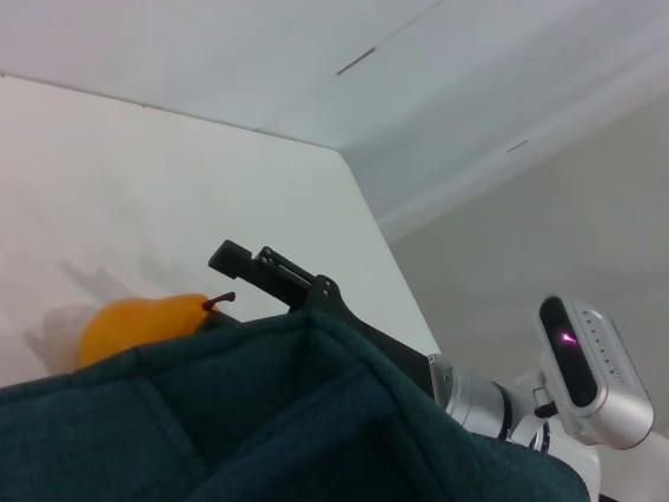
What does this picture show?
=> A yellow-orange pear sits on a white surface behind dark teal fabric, with a black gripper and a silver camera device nearby.
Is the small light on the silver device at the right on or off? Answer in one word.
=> On
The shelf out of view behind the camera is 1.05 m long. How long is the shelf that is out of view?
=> 1.05 m
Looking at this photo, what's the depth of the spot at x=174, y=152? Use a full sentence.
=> Seen from the camera, the spot at x=174, y=152 lies at a depth of 58.9 cm.
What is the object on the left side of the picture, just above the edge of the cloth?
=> It is a yellow-orange pear with a brown stem.
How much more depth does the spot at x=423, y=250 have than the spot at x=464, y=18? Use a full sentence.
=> Seen from the camera, the spot at x=423, y=250 lies further off than the spot at x=464, y=18 by about 96.3 cm.
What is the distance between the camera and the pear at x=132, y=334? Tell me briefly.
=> The pear at x=132, y=334 sits 36.8 cm from the camera.
